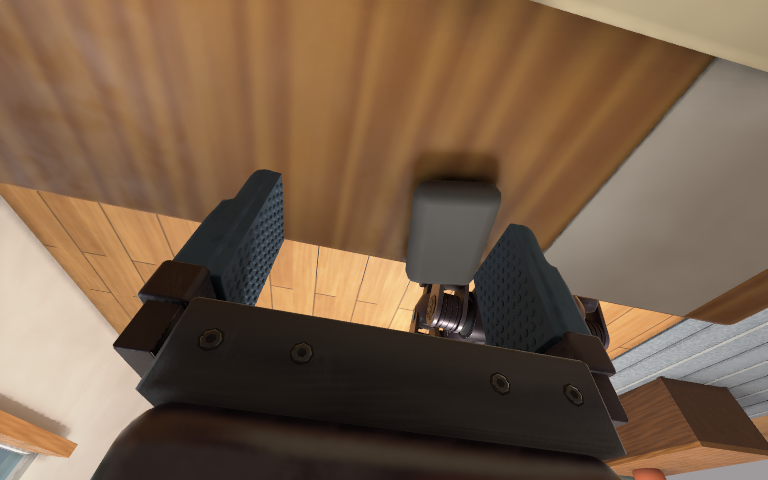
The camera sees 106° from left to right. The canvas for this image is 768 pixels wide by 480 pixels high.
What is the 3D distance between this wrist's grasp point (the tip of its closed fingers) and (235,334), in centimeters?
8.3

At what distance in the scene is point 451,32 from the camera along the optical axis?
14.6 cm

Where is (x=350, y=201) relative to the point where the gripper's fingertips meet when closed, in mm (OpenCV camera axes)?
(-28, -25, 90)

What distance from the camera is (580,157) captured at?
0.187 m

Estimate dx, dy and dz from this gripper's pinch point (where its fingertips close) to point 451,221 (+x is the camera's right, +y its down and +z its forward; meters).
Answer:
(0.043, -0.009, 0.069)

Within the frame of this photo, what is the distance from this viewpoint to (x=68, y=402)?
182.6 cm

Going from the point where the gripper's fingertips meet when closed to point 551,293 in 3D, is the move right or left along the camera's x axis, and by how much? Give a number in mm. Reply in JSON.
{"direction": "right", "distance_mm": 53}

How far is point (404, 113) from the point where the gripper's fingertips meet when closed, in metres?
0.084

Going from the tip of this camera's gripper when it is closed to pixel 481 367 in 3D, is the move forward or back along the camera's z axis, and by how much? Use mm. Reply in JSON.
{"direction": "back", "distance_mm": 65}

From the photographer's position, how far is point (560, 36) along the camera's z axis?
144 mm

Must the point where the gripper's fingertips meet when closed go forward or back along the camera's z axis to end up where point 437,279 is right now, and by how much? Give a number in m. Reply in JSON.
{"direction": "forward", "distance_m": 0.113}

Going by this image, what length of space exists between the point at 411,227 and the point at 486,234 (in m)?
0.054

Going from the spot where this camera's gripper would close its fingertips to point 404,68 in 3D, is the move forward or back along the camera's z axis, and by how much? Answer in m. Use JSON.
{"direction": "forward", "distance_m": 0.026}

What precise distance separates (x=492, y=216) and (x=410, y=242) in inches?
2.44

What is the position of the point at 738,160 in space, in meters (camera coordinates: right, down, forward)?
(0.217, -0.049, 0.179)

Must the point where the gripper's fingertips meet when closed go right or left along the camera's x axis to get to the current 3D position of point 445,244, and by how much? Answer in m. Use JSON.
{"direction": "right", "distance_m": 0.043}

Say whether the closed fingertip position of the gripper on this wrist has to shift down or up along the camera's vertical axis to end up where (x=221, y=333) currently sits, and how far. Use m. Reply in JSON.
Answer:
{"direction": "down", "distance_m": 0.023}

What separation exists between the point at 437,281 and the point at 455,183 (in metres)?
0.090

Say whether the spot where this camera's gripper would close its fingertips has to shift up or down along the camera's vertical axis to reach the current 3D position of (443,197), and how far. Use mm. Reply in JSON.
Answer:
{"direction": "up", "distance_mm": 24}

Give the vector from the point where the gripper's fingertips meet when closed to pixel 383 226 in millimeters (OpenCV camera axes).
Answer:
(-3, -7, 105)
